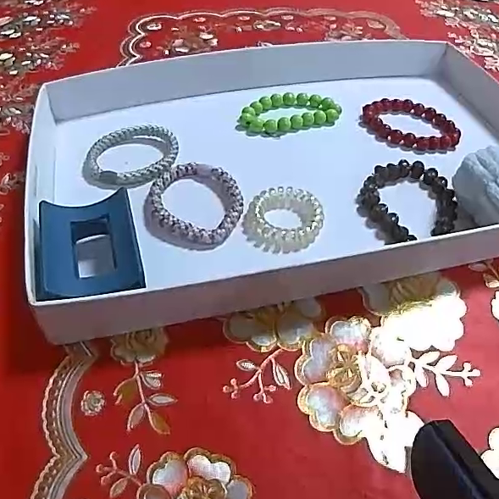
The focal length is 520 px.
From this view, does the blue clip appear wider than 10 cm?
No
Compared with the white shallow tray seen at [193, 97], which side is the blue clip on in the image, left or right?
Left
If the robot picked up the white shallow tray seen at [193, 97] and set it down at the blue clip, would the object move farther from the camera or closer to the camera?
Closer
